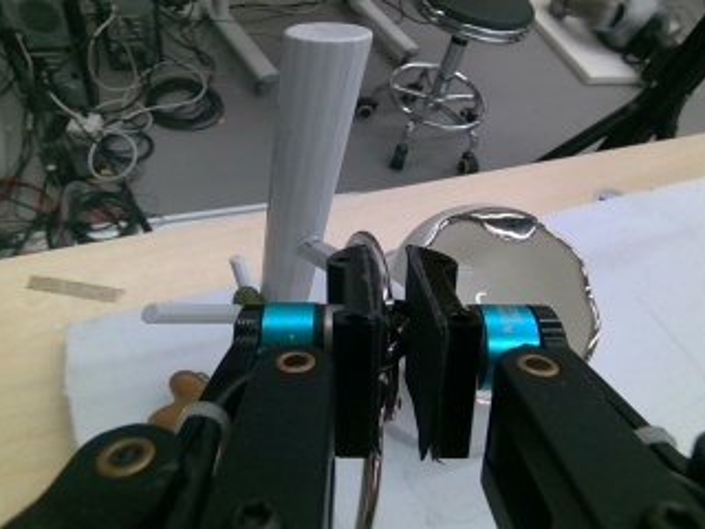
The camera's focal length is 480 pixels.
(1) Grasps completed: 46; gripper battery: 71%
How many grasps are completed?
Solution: 46 grasps have been completed.
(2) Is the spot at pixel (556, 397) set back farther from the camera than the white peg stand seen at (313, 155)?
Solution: no
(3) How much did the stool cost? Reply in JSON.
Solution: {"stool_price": null, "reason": "The price can't be told from the photo."}
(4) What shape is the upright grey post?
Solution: The post is roughly cylindrical.
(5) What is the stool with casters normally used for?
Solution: It is normally used for sitting on while being able to roll around.
